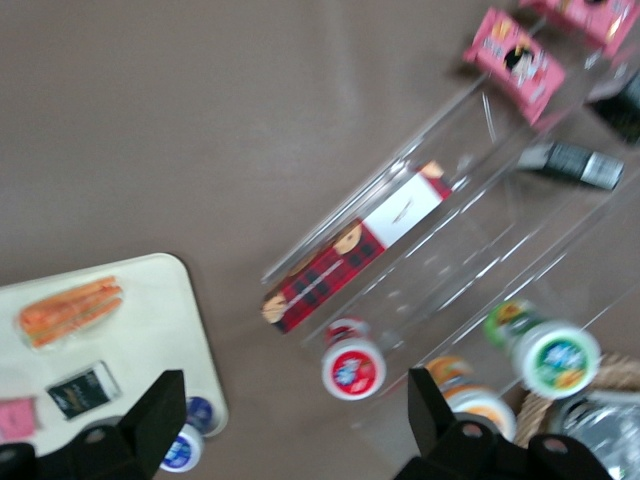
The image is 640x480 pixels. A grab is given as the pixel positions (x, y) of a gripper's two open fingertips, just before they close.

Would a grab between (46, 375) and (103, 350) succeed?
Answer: No

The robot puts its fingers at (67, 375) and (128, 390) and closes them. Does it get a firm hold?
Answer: No

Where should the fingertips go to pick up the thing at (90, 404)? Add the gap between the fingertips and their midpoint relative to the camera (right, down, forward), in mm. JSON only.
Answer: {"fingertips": [[73, 362], [99, 415]], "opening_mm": 83, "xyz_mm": [-327, 205, 525]}

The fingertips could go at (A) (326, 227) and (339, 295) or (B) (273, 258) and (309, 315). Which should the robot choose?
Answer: A

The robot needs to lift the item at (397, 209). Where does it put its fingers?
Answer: [[332, 223], [371, 267]]

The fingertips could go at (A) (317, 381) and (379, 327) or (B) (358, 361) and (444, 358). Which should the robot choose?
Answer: A

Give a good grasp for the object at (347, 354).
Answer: [[313, 366], [391, 352]]

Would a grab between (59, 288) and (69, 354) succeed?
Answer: Yes

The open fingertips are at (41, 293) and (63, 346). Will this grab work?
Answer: Yes

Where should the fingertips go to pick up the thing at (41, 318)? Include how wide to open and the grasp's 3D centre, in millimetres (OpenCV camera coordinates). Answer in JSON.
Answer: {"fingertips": [[17, 305], [92, 332]], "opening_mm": 90, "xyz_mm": [-312, 91, 443]}

